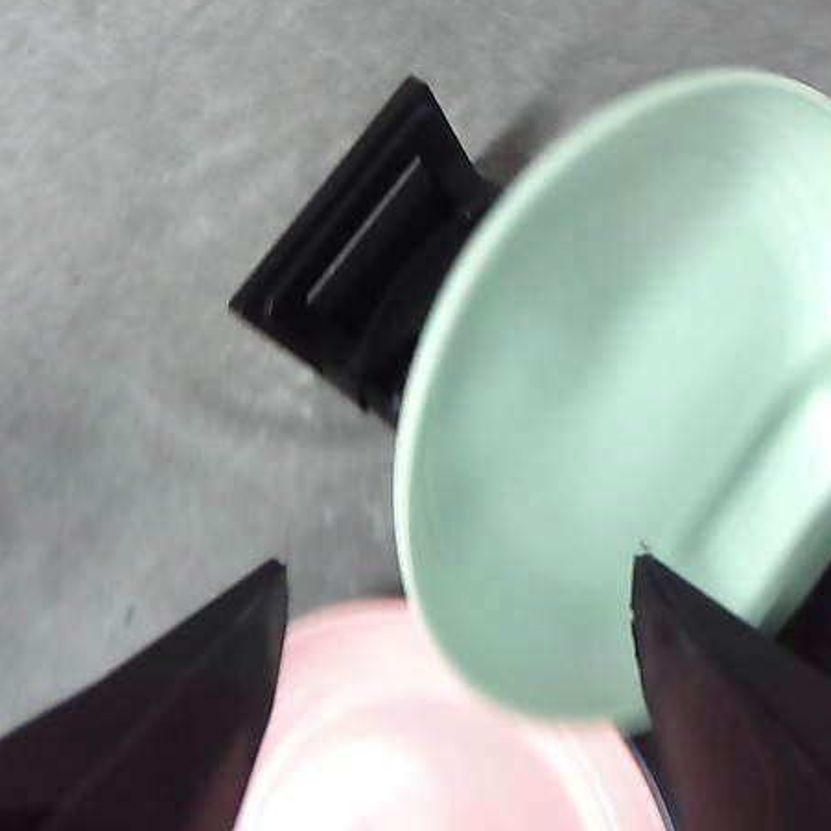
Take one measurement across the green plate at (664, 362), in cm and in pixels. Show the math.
Actual span ≈ 19.0 cm
Opposite edges: (521, 709), (783, 78)
Span in pixels = sqrt((783 - 521)^2 + (709 - 78)^2) = 683 px
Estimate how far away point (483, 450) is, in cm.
23.4
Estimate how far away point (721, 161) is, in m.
0.240
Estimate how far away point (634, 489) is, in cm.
28.1
